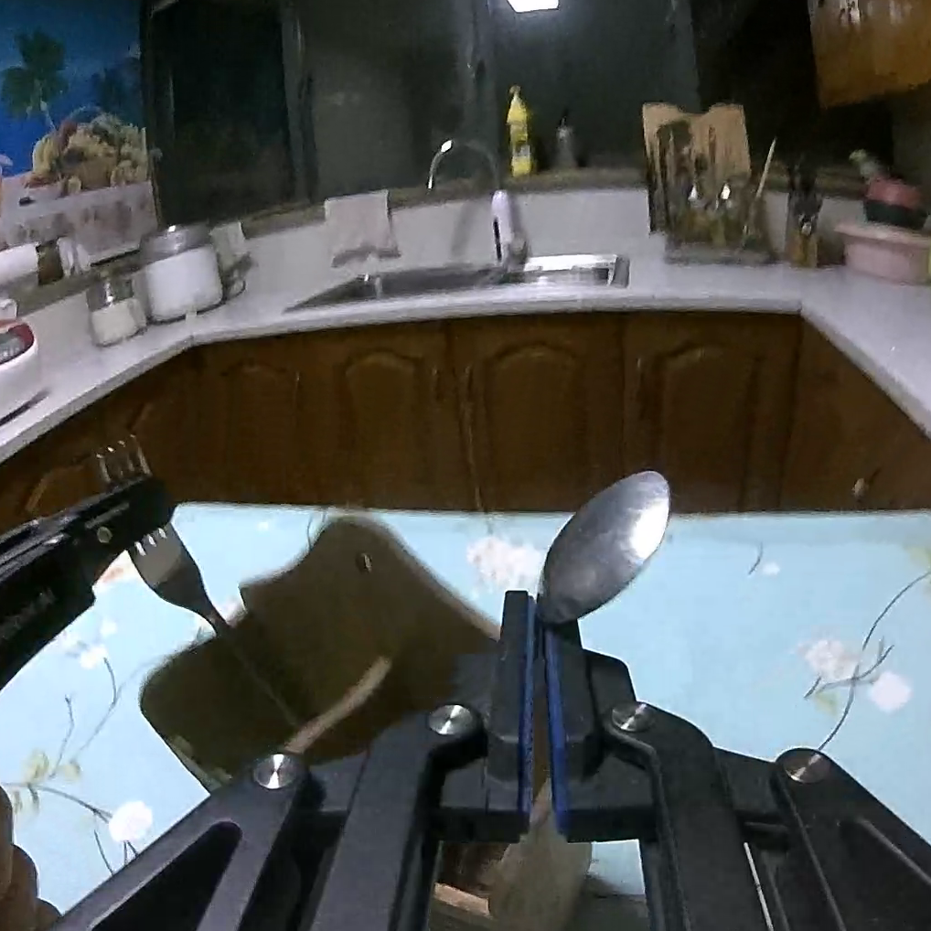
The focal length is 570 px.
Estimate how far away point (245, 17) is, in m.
1.425
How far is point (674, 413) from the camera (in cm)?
114.8
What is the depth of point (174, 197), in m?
1.758
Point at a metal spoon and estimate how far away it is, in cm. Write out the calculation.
Position in the image: (607, 542)
Edge pixels: (538, 613), (667, 484)
Size in the image = √((667 − 538)² + (613 − 484)²) = 182 px
Actual size ≈ 3.6 cm
Distance from the camera = focal length × actual size / size in the image = 570 × 3.6 / 182 = 11.3 cm
